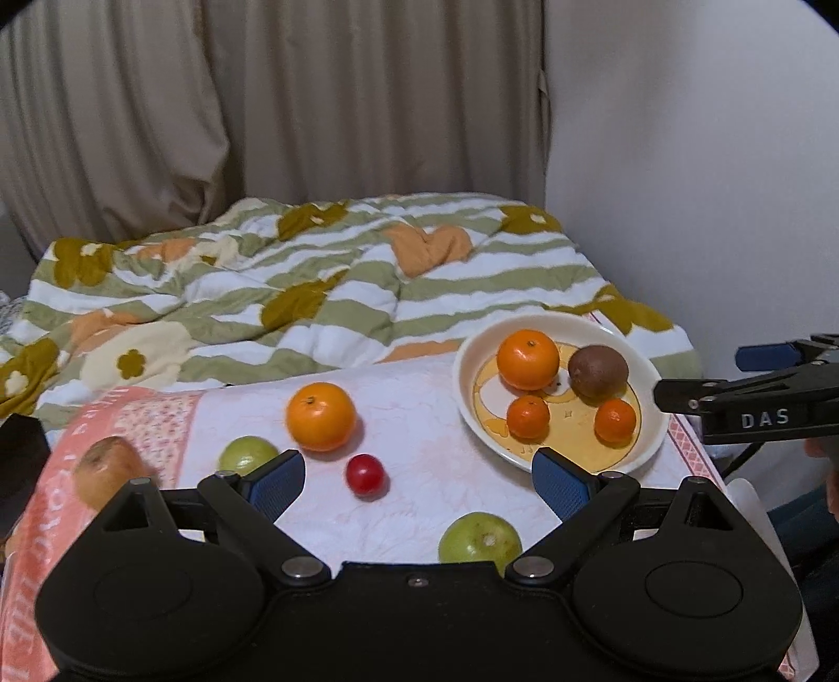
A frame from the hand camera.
The red cherry tomato located at (366, 475) has a width of 0.029 m.
The red cherry tomato located at (366, 475) lies at a distance from the brownish fruit located at (107, 469) of about 0.215 m.
The z-distance from the camera to the red cherry tomato located at (366, 475) is 0.277 m.
Between the cloth-covered counter located at (419, 398) and the brownish fruit located at (107, 469), the more distant from the lens is the cloth-covered counter.
